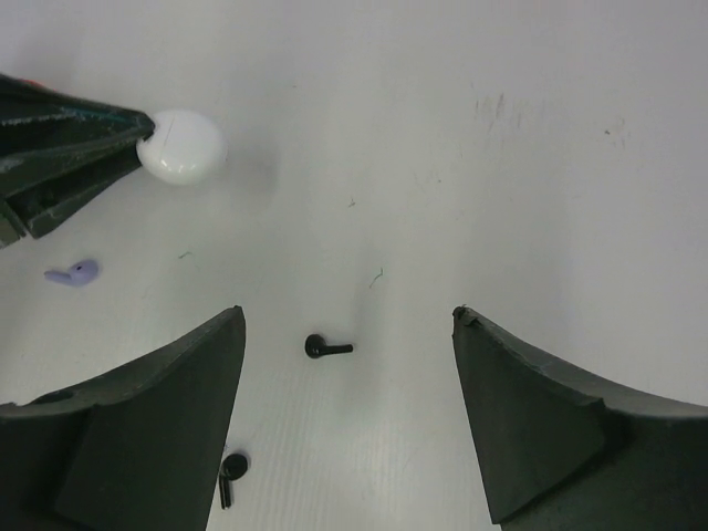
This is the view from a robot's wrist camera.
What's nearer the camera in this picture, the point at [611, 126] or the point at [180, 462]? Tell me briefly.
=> The point at [180, 462], I think.
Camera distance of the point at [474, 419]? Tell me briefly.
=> The point at [474, 419] sits about 4.9 inches away.
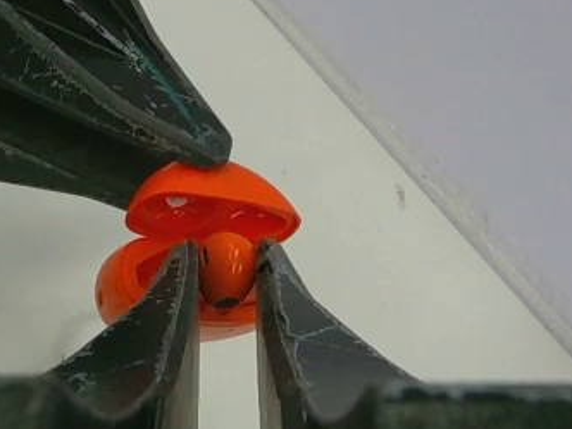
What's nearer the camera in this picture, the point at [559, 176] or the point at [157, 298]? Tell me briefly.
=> The point at [157, 298], I think.
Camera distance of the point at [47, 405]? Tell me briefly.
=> The point at [47, 405] sits about 1.5 inches away.
